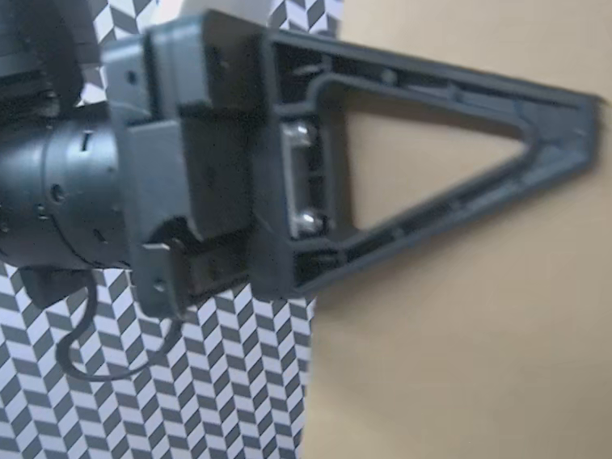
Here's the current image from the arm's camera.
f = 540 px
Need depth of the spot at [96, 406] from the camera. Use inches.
23.2 inches
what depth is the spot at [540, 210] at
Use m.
0.141 meters
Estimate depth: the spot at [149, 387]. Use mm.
614 millimeters
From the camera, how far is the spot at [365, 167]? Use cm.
15.2 centimeters
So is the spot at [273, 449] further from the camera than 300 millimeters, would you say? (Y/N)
Y
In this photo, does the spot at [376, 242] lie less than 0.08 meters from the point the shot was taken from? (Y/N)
N
